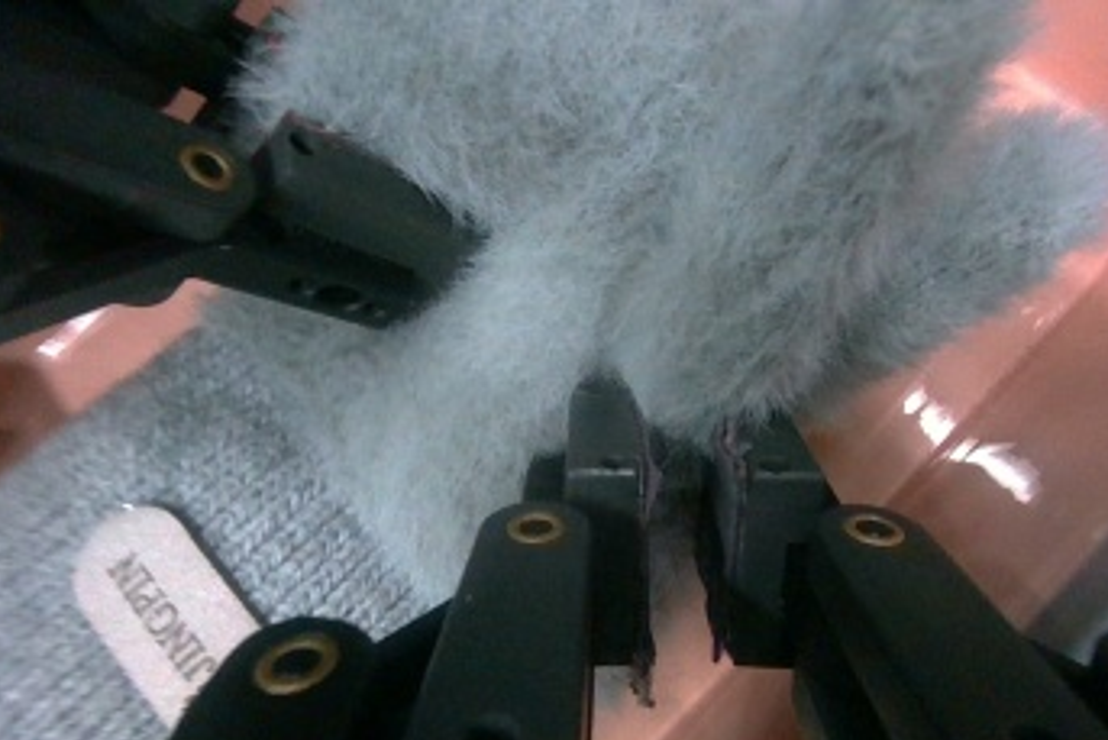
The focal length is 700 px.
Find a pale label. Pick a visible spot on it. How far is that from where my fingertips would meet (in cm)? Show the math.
Where the fingertips would meet: at (648, 428), depth ~ 11.2 cm
Pale label: at (153, 618), depth ~ 7.6 cm
Forward = object depth - fingertip depth = 7.6 - 11.2 = -3.6 cm
Right of the fingertips ~ -5.7 cm
Down from the fingertips ~ 1.9 cm
Straight-line distance = sqrt(forward**2 + right**2 + down**2) = sqrt((-3.6)**2 + (-5.7)**2 + 1.9**2) = 7.0 cm
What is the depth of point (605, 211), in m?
0.09
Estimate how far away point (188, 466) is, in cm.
8.5
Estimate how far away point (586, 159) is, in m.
0.09
